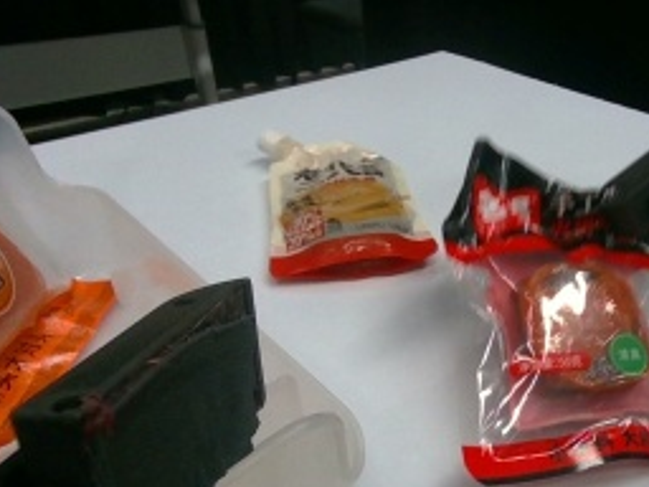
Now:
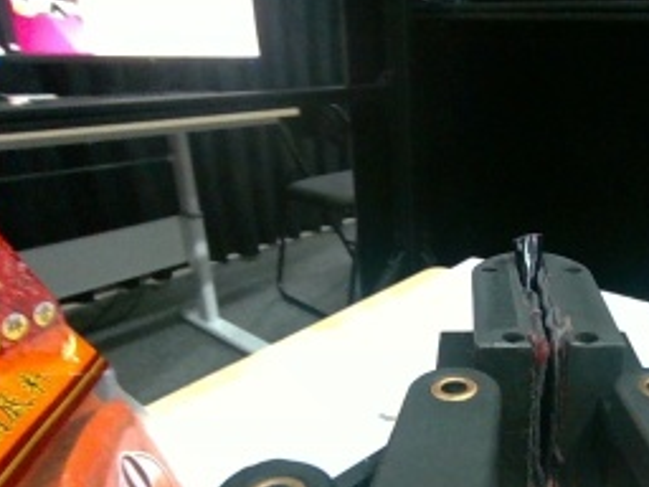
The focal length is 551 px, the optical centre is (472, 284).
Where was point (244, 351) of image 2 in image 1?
hidden
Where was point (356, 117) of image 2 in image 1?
out of view
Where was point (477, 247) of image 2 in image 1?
hidden
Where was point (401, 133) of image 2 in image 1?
out of view
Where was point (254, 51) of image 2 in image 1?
out of view
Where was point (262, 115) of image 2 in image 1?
out of view
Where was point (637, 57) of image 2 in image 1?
out of view
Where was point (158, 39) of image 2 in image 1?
out of view
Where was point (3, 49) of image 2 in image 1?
out of view
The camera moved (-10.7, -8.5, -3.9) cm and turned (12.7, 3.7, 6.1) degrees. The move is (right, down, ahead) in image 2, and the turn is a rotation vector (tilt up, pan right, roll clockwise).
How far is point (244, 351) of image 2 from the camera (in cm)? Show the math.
Match in image 1: hidden, so can't triangulate
Estimated depth ≈ 169.8 cm
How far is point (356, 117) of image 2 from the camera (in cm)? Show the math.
Match in image 1: out of view, so can't triangulate
Estimated depth ≈ 151.5 cm
